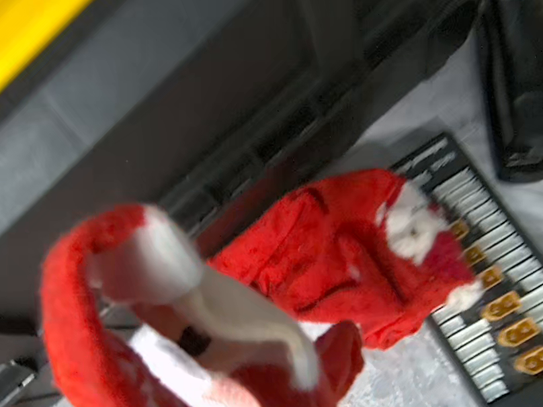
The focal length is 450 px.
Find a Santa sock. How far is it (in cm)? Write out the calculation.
Position in the image: (332, 258)
Edge pixels: (302, 188), (385, 349)
Size in the image = √((385 - 302)² + (349 - 188)²) = 181 px
Actual size ≈ 9.6 cm
Distance from the camera = focal length × actual size / size in the image = 450 × 9.6 / 181 = 23.9 cm
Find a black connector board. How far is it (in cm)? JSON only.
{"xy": [521, 319], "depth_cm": 23.3}
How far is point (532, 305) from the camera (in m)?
0.23
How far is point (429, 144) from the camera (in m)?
0.27
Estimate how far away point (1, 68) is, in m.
0.15
